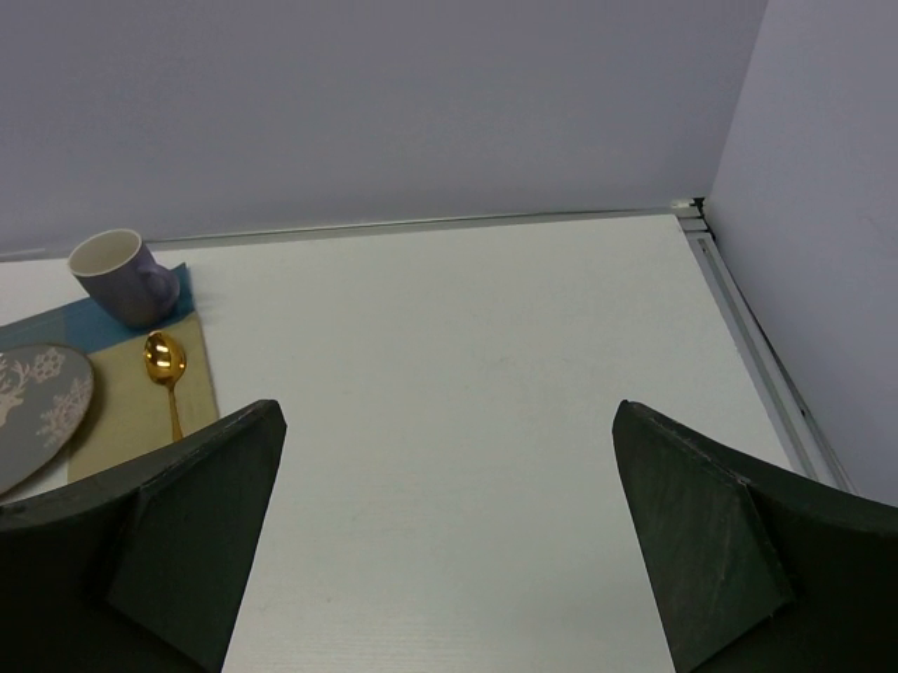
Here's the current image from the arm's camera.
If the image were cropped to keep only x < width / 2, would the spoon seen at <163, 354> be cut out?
No

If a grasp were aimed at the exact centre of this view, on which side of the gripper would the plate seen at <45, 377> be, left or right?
Left

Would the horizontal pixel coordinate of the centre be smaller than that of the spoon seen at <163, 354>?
No

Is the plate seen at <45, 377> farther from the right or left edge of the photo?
Right

